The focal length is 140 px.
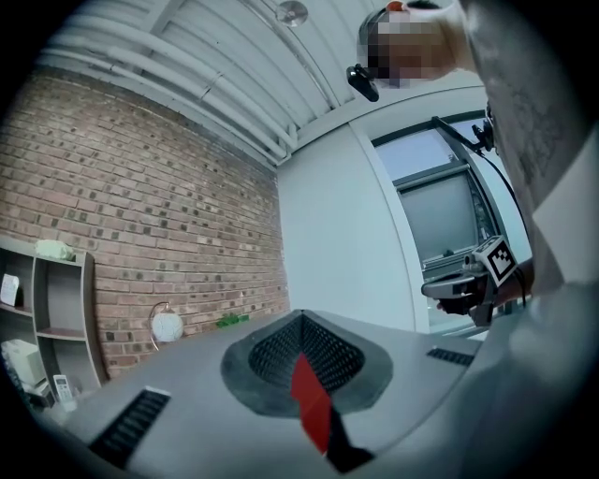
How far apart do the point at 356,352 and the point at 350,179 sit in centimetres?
137.4

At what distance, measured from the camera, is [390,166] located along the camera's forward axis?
4.287ft

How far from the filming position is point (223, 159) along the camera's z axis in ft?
3.571

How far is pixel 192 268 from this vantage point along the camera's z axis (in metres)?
0.715

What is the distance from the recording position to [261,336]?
2.81 inches

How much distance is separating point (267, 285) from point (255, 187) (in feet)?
3.197

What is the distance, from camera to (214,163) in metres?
1.006

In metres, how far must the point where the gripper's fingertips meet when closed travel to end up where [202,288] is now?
0.885

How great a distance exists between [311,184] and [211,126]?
1156 mm

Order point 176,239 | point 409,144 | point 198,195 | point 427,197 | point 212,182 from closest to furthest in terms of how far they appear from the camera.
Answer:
point 176,239 → point 198,195 → point 212,182 → point 427,197 → point 409,144

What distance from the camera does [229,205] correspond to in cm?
105.9

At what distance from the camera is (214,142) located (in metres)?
1.037

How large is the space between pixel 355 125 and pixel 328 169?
2.047 ft

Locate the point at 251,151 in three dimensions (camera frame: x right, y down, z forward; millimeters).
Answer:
(-533, -1017, 1404)

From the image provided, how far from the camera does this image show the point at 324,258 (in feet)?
4.008

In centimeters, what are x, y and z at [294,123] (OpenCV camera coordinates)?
(-5.0, -143.7, 143.4)

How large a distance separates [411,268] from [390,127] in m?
1.607

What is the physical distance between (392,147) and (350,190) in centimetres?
92.5

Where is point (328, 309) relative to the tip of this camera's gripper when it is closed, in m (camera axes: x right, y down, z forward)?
(0.250, 0.528, 1.009)

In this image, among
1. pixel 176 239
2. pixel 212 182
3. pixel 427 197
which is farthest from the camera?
pixel 427 197

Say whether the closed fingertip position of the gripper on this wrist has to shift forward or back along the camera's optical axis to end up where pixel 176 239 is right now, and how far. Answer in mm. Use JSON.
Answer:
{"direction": "forward", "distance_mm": 563}

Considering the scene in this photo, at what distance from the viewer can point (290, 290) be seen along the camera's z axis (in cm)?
137.0

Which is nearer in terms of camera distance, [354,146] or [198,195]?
[198,195]

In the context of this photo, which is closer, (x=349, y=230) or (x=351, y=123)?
(x=349, y=230)

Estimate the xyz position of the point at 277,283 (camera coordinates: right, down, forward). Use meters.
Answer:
(-0.196, 0.396, 1.288)

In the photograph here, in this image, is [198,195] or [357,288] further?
[357,288]

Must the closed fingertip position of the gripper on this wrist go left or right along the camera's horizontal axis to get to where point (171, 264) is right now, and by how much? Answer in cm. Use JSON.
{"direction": "left", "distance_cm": 70.4}
